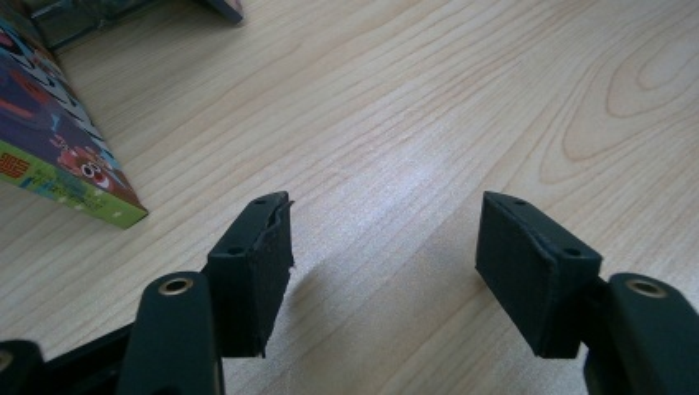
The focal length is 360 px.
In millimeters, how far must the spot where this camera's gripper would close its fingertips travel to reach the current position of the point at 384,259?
12

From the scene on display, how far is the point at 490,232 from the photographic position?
0.287 ft

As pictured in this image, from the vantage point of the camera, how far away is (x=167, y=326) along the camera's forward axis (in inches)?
2.09

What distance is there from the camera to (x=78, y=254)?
0.126 m

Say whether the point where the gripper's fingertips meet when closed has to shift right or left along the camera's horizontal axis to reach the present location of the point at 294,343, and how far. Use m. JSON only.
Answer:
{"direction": "left", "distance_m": 0.026}

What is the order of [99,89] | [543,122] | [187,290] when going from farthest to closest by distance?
[99,89], [543,122], [187,290]

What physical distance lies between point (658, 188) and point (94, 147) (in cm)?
20.3

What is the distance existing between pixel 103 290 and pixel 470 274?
11.9 centimetres

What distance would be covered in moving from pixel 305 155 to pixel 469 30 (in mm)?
105

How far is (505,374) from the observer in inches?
3.71

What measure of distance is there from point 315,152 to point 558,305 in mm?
99

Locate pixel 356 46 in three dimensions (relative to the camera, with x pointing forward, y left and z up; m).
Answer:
(0.174, -0.003, 0.074)

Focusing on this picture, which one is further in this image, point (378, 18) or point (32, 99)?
point (378, 18)

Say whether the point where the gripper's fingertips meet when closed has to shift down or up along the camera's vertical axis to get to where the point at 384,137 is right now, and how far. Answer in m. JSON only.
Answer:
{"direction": "up", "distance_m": 0.032}

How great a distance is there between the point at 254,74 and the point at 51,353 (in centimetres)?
13.1

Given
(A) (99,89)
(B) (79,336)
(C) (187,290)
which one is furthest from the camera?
(A) (99,89)

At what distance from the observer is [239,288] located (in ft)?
0.213

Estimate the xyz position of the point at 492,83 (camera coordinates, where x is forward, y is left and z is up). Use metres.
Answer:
(0.153, -0.061, 0.050)

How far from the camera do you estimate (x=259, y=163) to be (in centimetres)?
14.0

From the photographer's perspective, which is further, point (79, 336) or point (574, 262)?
point (79, 336)

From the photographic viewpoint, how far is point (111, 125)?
160 millimetres

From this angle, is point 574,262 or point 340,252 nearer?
point 574,262

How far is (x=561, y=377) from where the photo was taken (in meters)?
0.091

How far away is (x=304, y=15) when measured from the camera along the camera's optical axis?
19.3 cm

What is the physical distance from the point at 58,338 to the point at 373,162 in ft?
0.386

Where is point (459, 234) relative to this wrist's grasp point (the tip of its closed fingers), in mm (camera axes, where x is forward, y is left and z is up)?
(3, -26, -4)

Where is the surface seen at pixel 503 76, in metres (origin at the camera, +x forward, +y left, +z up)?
(0.155, -0.066, 0.053)
